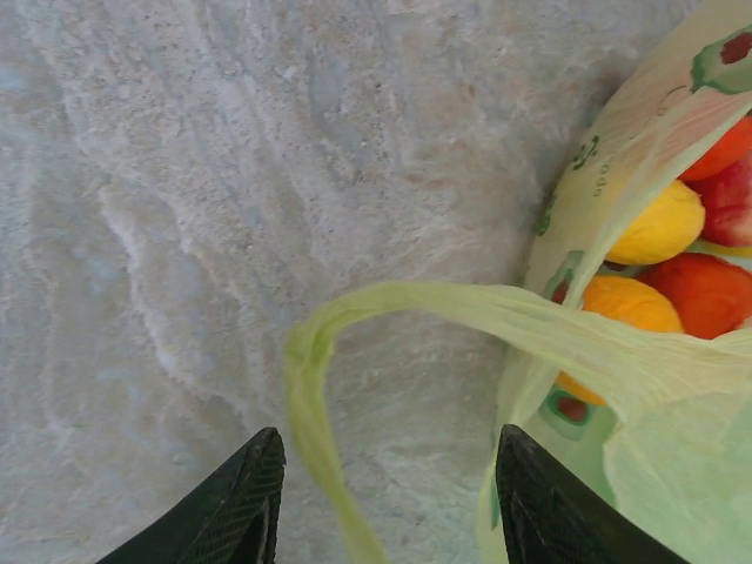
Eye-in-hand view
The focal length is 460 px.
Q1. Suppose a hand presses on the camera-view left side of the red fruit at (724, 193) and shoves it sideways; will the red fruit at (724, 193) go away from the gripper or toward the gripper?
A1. away from the gripper

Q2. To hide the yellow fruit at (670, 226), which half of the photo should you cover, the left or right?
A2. right

